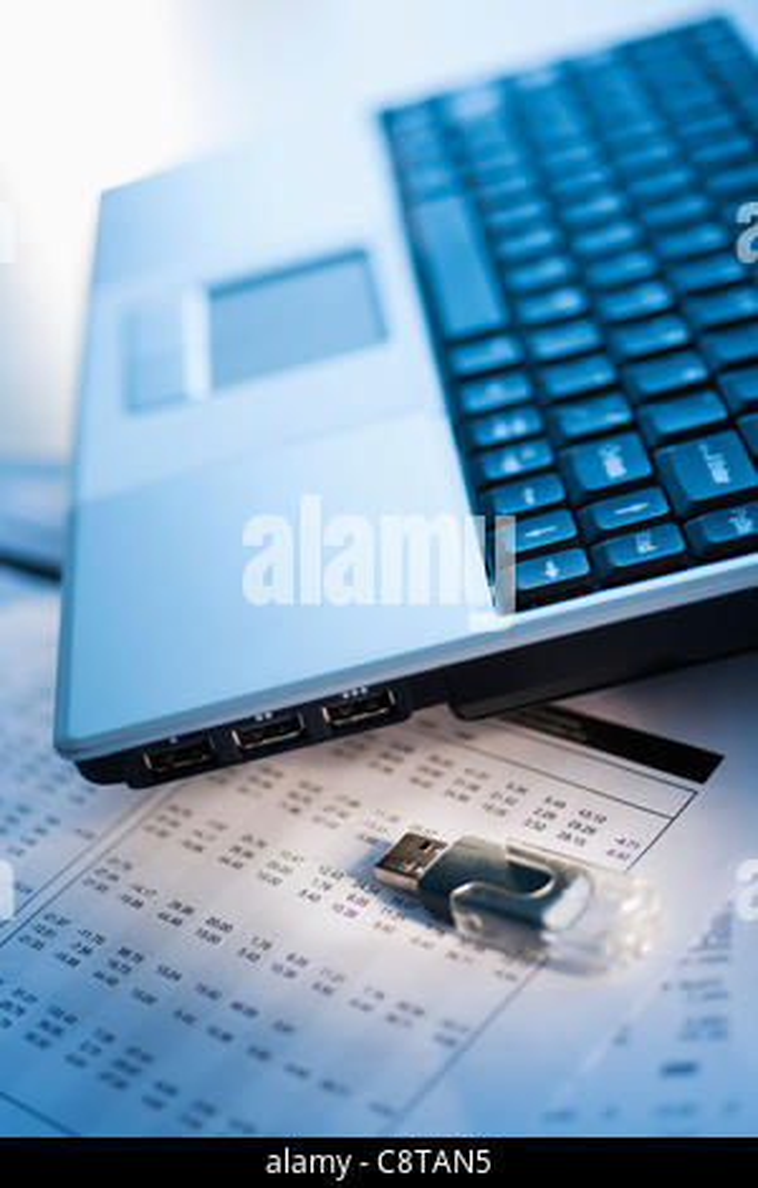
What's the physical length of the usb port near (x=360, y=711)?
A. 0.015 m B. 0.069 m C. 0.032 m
A. 0.015 m
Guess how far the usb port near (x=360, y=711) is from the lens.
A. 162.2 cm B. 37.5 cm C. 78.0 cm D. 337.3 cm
B. 37.5 cm
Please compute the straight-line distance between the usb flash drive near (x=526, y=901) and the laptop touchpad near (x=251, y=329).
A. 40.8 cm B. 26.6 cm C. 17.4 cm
C. 17.4 cm
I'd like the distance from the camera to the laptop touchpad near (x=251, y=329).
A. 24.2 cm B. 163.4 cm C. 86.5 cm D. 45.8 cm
D. 45.8 cm
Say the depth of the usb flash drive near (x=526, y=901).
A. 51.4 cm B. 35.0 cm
B. 35.0 cm
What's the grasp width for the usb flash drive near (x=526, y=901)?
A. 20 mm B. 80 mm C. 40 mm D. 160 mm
A. 20 mm
